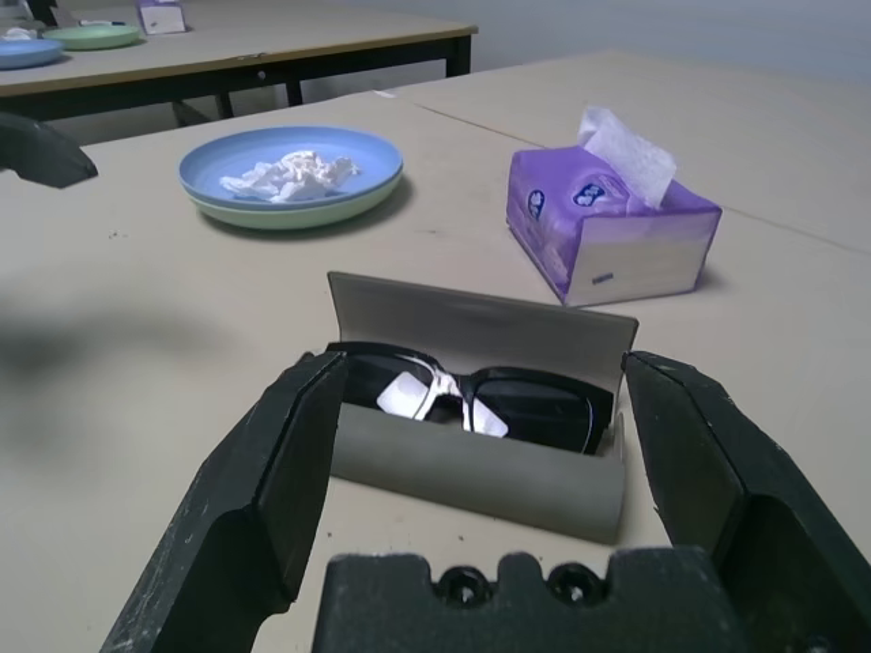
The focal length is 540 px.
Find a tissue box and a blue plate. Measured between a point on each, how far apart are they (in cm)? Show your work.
Tissue box: at (603, 248), depth: about 32.3 cm
Blue plate: at (232, 155), depth: about 51.4 cm
Difference across the image: about 31.7 cm
Depth difference = 51.4 - 32.3 = 19.1 cm
Distance = sqrt(difference across the image^2 + depth difference^2) = sqrt(31.7^2 + 19.1^2) = 37.0 cm
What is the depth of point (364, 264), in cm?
38.5
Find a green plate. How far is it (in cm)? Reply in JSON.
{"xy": [89, 37], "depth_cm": 118.5}
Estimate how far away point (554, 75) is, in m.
0.93
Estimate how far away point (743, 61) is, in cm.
134.6
